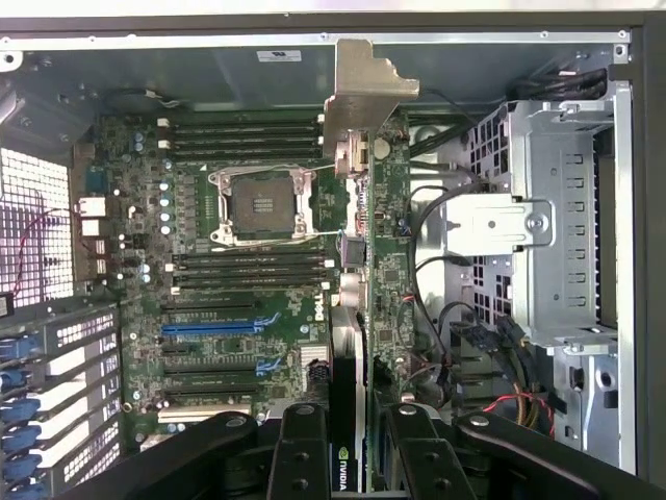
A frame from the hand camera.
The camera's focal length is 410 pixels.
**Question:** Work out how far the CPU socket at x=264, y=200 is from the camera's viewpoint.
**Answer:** 39.3 cm

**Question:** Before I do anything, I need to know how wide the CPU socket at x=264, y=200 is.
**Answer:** 8.5 cm

